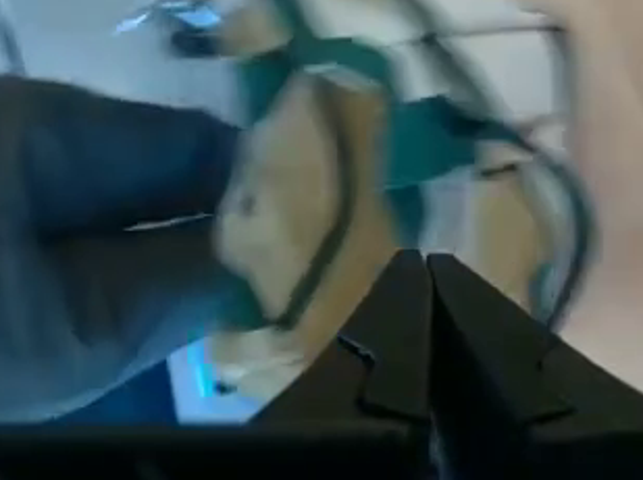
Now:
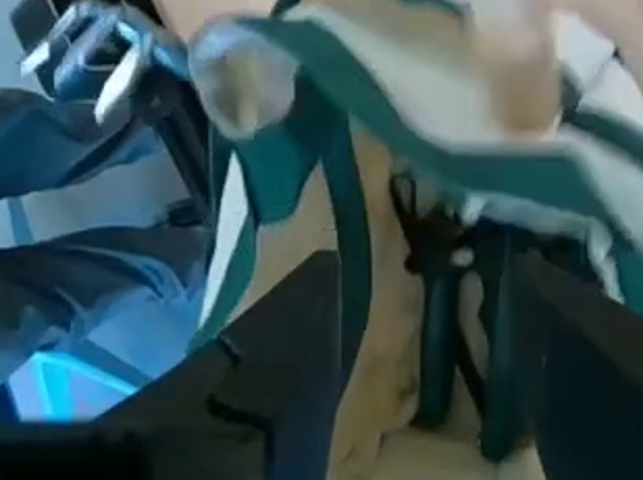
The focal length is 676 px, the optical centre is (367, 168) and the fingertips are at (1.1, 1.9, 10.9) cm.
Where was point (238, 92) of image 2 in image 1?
[247, 30]
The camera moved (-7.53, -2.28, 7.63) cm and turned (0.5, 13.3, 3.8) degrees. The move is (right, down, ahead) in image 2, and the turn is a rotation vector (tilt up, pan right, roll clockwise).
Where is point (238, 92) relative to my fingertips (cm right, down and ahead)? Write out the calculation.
Match in image 1: (247, 30)
Lens distortion: small
Corrected for the turn = (247, 30) rotated by (-0.5, -13.3, -3.8) degrees = (66, 40)
Parallax in x = 66 − 238 = -172 px
Pixels from centre = 66 − 367 = -301 px
Depth = (focal length × move right − pixels from centre × move ahead) / parallax = (676 × (-7.53) − (-301) × 7.63) / (-172) = (-5090.28 − (-2296.63)) / (-172) = -2793.65 / (-172) = 16.2 cm
Right of the camera = (x − centre x) × depth / focal length = (238 − 367) × 16.2 / 676 = -3.1 cm
Down from the camera = (y − centre y) × depth / focal length = (92 − 168) × 16.2 / 676 = -1.8 cm
Offset = (right, down, depth) − fingertips = (-3.1, -1.8, 16.2) − (1.1, 1.9, 10.9) = (-4.2, -3.7, 5.3) cm
Between the fingers? no
